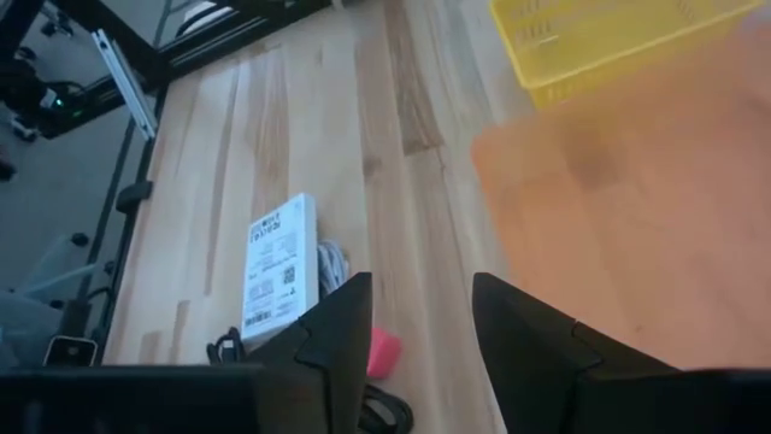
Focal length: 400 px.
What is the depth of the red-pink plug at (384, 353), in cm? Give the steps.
Actual span: about 3.4 cm
Edges: (381, 378), (387, 332)
Span in the image = sqrt((387 - 381)^2 + (378 - 332)^2) = 46 px
Distance = focal length * actual span / span in the image = 400 * 3.4 / 46 = 29.6 cm
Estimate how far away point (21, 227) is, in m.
2.316
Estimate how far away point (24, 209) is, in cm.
239.6
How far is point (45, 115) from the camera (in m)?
0.648
